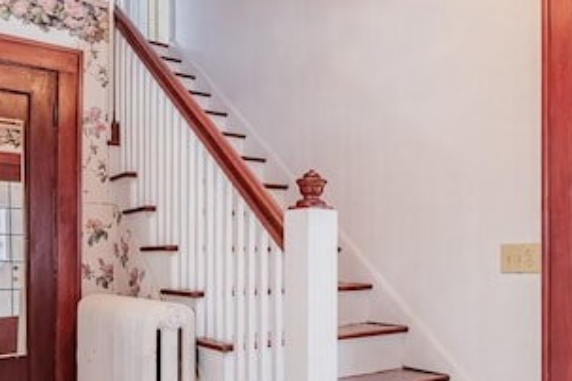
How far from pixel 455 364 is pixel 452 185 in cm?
76

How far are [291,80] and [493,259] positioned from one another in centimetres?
169

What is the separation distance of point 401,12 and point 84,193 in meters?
1.80

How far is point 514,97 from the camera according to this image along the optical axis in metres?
2.39

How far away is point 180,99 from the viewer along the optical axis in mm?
2551

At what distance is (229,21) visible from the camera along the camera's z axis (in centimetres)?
416

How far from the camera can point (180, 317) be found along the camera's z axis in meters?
2.21

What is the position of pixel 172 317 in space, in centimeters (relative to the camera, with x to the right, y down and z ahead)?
(-42, 48, 219)

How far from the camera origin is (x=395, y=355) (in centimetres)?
270

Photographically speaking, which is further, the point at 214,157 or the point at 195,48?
the point at 195,48

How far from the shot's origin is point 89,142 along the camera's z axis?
10.4ft

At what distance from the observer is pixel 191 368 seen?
7.28 ft

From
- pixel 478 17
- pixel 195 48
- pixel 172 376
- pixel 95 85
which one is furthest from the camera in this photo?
pixel 195 48

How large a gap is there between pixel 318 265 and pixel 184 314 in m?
0.70

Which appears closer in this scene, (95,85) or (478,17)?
(478,17)

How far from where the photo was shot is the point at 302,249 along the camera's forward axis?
5.85 feet

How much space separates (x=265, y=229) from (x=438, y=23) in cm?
132

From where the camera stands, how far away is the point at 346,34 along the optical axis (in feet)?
10.6

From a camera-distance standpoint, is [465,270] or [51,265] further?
[51,265]

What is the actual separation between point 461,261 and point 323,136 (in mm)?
1134

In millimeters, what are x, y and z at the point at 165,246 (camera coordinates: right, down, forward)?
(-539, 254, 2650)

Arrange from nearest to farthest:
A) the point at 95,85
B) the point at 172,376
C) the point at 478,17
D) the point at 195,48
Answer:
the point at 172,376, the point at 478,17, the point at 95,85, the point at 195,48

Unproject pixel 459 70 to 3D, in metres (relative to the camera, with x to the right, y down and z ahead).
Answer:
(0.73, -0.49, 2.61)
